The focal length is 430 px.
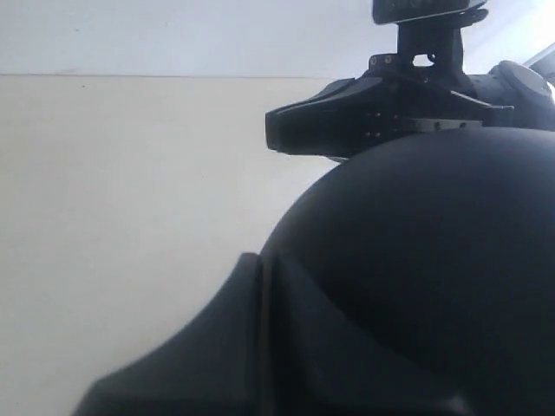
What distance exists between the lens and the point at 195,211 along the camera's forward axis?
0.501 m

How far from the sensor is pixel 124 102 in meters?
0.528

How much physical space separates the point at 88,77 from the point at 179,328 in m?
0.314

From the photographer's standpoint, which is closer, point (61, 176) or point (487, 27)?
point (61, 176)

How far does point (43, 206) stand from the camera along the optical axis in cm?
39.7

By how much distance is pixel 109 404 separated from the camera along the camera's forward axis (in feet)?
0.163

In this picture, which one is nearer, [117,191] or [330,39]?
[117,191]

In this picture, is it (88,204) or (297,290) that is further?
(88,204)

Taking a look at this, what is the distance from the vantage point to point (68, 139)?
451mm

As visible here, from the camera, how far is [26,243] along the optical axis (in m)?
0.370

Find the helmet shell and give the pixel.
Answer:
[416, 277]

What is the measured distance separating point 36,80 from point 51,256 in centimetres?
20.8

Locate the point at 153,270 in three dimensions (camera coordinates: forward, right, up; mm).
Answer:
(428, -122, -82)

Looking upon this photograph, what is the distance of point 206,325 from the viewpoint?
78 mm

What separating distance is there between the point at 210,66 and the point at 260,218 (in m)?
0.236

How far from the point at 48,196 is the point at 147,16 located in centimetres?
21.5

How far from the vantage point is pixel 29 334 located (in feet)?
1.099

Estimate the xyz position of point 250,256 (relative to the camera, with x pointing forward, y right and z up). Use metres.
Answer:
(0.114, -0.007, -0.018)
